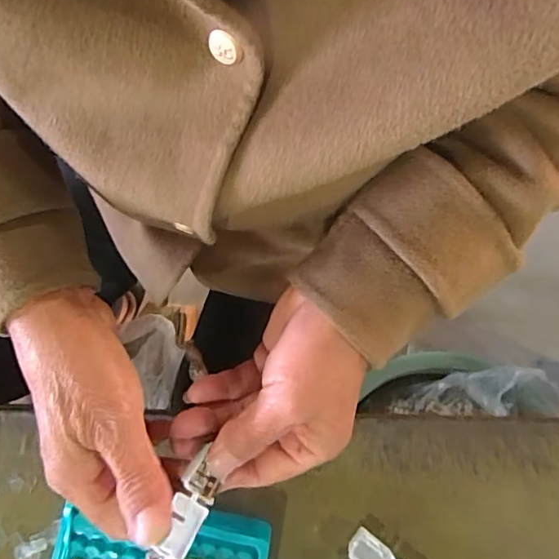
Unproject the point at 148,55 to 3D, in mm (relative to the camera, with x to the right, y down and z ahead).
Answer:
(-55, -95, 194)

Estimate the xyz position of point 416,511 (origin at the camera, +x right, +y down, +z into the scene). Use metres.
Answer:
(0.090, 0.149, 0.359)

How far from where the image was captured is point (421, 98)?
0.176 metres

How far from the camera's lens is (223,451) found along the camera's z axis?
271mm

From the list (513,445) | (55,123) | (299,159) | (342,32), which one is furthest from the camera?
(513,445)

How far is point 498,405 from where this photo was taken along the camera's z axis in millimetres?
896

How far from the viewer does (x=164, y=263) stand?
394 millimetres

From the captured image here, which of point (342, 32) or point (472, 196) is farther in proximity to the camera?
point (472, 196)

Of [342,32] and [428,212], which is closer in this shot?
[342,32]

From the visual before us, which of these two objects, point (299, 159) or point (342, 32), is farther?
point (299, 159)

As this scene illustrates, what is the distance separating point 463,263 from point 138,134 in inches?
7.01

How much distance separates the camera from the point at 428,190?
25.6 centimetres

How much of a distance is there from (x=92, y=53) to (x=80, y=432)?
0.562 ft

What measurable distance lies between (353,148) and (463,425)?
241 millimetres

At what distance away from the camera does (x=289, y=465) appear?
28.2 cm

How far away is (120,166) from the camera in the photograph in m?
0.238

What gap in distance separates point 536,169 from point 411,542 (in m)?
0.252

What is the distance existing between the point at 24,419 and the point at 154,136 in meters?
0.235

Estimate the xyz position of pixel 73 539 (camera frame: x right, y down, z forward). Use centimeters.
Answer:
(-12.8, 15.6, 32.5)

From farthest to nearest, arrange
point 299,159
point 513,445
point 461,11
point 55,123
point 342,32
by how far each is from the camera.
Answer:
point 513,445 > point 55,123 > point 299,159 > point 342,32 > point 461,11

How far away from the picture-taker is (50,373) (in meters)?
0.239

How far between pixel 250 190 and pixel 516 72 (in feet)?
0.383

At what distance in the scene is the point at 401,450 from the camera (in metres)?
0.359
